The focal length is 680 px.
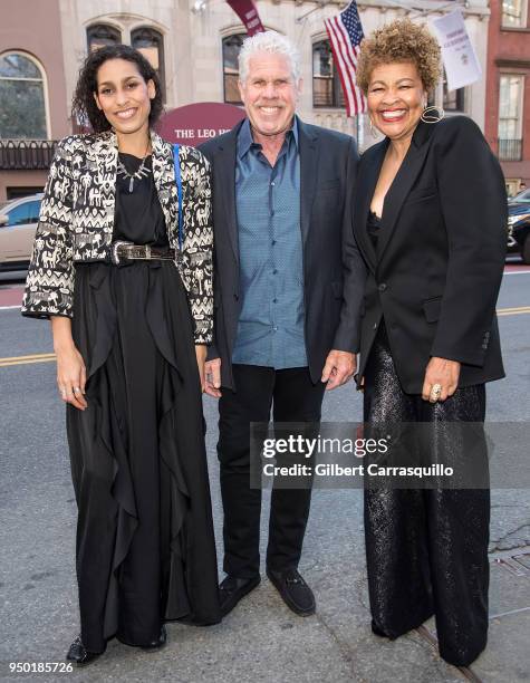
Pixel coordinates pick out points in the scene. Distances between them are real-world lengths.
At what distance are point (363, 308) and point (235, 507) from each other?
0.99 meters

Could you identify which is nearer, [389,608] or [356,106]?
[389,608]

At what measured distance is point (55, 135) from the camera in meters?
18.6

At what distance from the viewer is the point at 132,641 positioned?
8.02ft

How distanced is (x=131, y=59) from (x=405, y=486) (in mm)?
1800

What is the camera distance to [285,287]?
272 centimetres

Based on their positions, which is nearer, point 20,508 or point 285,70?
point 285,70

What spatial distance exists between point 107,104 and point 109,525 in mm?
1457

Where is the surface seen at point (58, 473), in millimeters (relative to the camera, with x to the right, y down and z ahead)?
(-1242, 796, 4094)

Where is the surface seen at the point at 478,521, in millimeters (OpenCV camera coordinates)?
(737, 623, 2352)

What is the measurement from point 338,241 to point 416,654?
1.55 m

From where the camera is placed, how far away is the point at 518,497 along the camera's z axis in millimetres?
3701

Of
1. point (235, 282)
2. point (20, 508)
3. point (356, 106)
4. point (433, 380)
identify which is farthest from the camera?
point (356, 106)

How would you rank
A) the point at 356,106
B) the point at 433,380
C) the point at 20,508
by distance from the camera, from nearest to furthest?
the point at 433,380 < the point at 20,508 < the point at 356,106

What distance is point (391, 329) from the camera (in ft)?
7.85

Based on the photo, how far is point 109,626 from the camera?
2418 millimetres

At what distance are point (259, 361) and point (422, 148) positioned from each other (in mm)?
1044

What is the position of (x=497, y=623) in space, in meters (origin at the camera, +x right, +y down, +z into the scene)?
(0.87, 1.05, 2.54)

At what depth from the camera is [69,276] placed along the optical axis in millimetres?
2352

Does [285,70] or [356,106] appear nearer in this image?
[285,70]

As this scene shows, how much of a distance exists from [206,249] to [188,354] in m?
0.39

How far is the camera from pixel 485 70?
76.7 ft

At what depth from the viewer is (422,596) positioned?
258 centimetres
